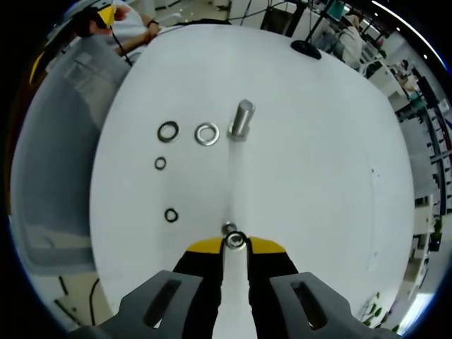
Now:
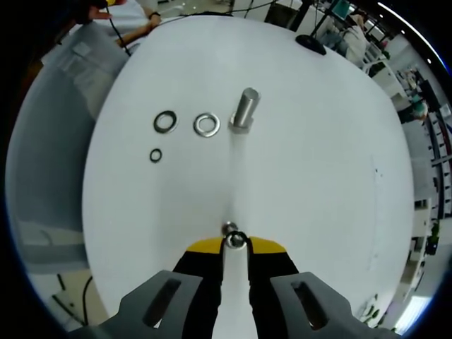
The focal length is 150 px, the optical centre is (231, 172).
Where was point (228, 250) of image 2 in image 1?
[228, 250]
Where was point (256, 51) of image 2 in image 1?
[252, 60]
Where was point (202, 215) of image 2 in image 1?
[204, 218]
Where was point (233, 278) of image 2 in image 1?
[233, 278]
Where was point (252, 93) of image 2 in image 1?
[247, 105]
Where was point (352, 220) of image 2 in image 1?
[349, 221]
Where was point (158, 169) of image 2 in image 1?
[162, 176]
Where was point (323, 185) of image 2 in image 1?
[319, 187]
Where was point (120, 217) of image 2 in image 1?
[127, 221]
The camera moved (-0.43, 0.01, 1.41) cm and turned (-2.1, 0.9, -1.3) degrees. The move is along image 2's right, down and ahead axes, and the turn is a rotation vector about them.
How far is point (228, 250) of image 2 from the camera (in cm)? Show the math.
Match in image 1: (228, 250)
Lens distortion: too large to triangulate
Depth by eye ≈ 16.4 cm
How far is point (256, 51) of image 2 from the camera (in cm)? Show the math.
Match in image 1: (252, 60)
Lens distortion: too large to triangulate
Depth by eye ≈ 23.8 cm
